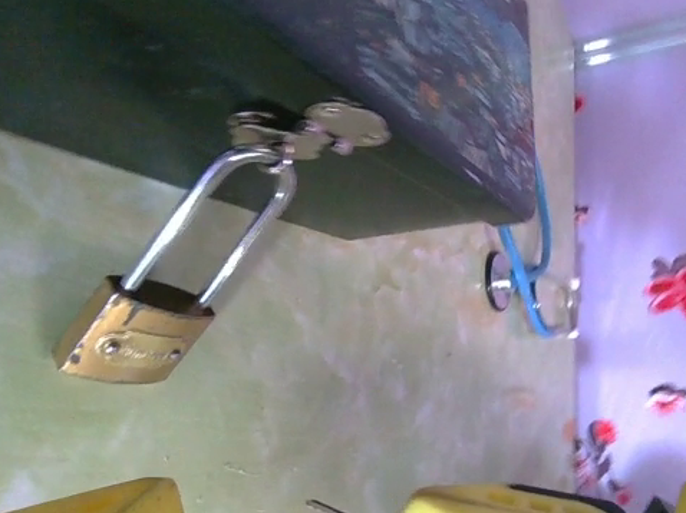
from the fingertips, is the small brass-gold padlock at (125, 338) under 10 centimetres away Yes.
